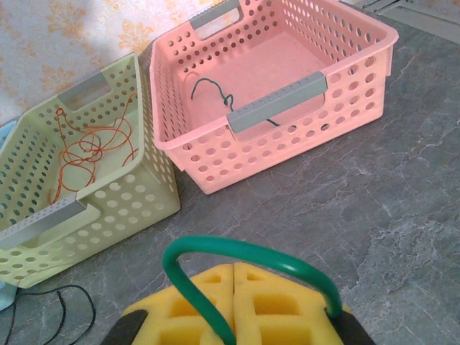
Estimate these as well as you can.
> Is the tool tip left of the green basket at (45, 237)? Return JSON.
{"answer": false}
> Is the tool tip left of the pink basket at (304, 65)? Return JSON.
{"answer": true}
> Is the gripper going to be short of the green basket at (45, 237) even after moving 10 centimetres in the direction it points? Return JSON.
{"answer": true}
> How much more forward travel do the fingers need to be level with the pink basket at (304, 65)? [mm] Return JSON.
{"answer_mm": 327}
